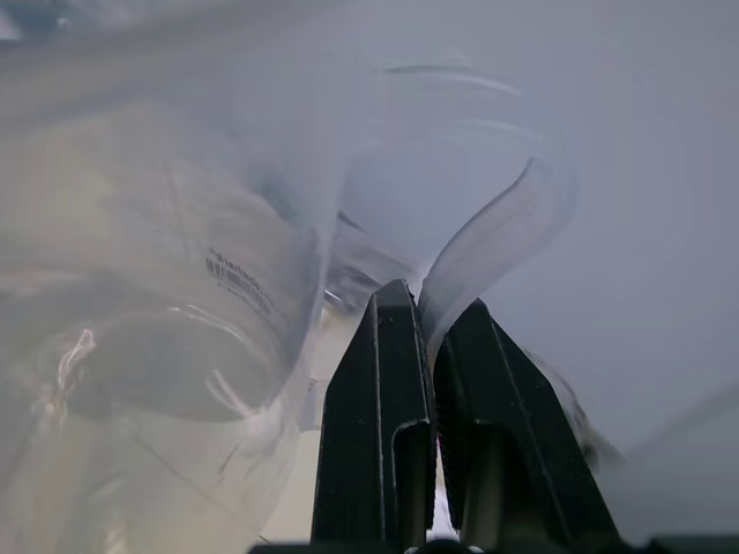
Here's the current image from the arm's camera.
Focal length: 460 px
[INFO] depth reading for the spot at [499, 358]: 7 centimetres
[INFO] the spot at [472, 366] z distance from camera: 7 centimetres
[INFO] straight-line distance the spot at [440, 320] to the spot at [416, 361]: 1 centimetre
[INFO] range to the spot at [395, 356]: 7 centimetres
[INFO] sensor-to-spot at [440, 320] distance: 7 centimetres
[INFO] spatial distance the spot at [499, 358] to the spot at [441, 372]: 1 centimetre
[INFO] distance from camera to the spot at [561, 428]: 6 centimetres
